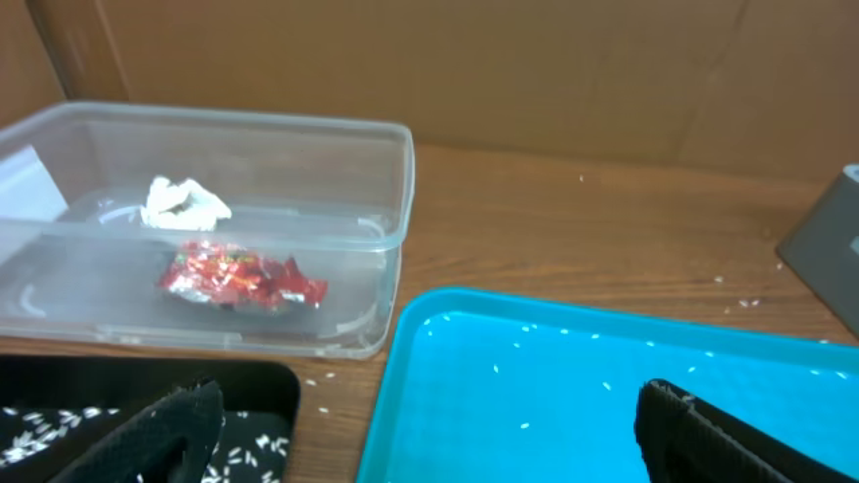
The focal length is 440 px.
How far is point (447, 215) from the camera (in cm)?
48.3
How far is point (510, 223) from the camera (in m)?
0.481
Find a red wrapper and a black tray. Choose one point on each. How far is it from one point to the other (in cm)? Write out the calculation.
Red wrapper: pixel (222, 275), depth ≈ 27.8 cm
Black tray: pixel (48, 383), depth ≈ 25.8 cm
Difference in the image plane ≈ 11.3 cm
Depth difference = 27.8 - 25.8 = 2.0 cm
Distance = √(difference in the image plane² + depth difference²) = √(11.3² + 2.0²) = 11.5 cm
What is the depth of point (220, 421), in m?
0.098
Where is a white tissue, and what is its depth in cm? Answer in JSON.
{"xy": [183, 207], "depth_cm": 39.3}
